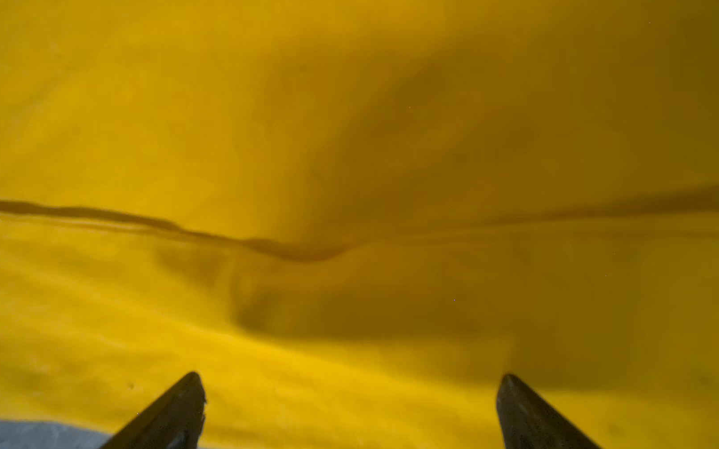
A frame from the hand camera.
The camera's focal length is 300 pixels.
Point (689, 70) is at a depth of 8.1 centimetres.
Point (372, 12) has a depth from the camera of 8.6 centimetres.
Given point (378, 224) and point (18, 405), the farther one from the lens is point (18, 405).
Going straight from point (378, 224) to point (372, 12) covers 6.1 centimetres.
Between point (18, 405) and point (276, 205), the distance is 17.7 centimetres.
